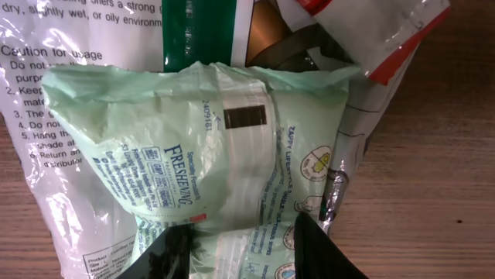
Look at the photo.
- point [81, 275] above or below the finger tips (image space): Below.
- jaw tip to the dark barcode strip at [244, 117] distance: 2 in.
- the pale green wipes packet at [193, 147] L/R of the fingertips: Left.
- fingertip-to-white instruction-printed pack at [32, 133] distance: 3 in.
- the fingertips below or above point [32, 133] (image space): Below.
